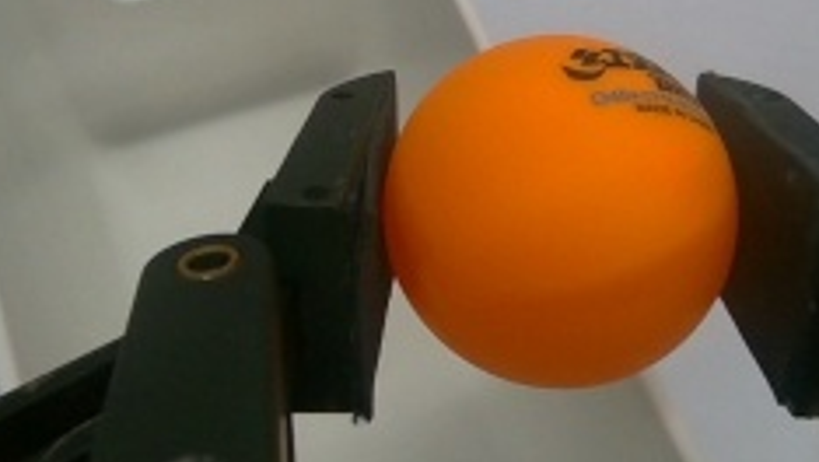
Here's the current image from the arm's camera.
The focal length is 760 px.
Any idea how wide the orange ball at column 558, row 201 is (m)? Roughly 0.040 metres.
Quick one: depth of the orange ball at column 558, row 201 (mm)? Somewhere near 80 millimetres.
